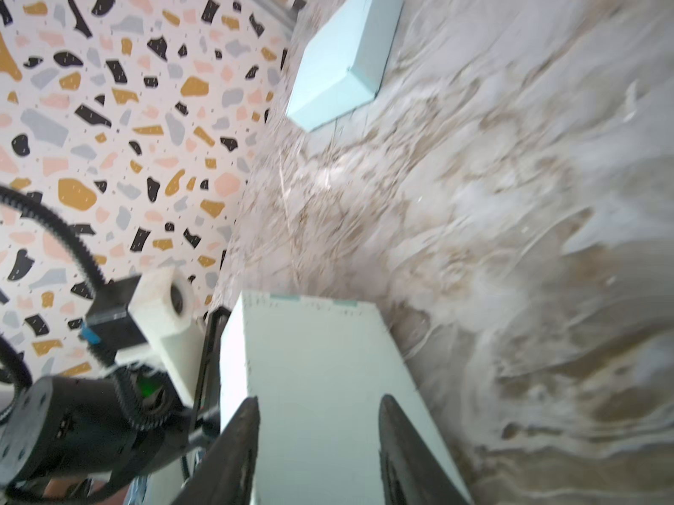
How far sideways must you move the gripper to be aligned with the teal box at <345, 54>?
1.3 inches to the right
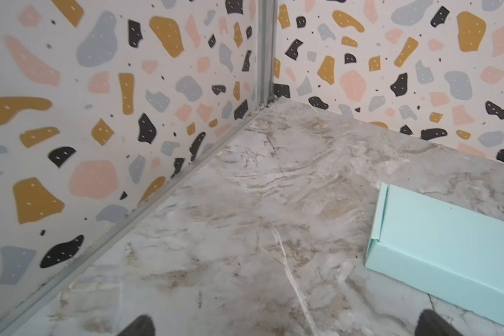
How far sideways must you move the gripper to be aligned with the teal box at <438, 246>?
6.7 inches to the right
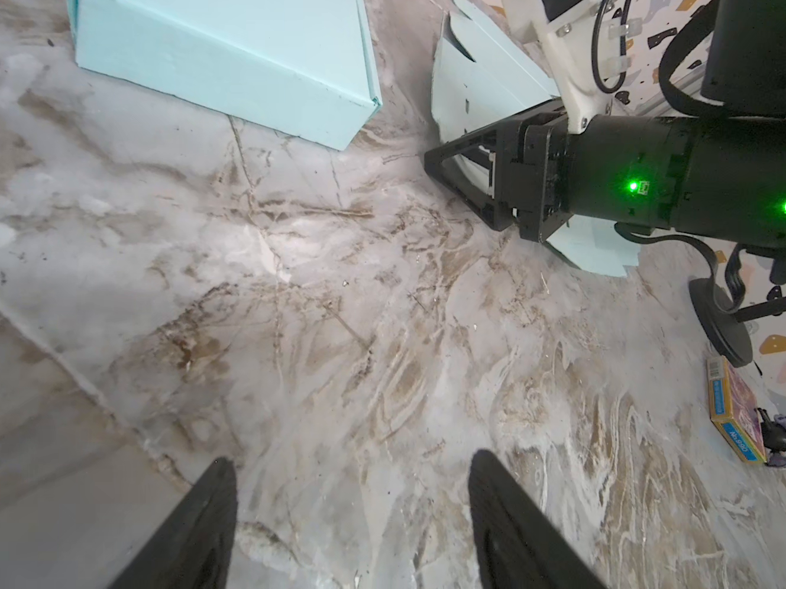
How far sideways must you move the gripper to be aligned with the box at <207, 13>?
2.6 inches to the left
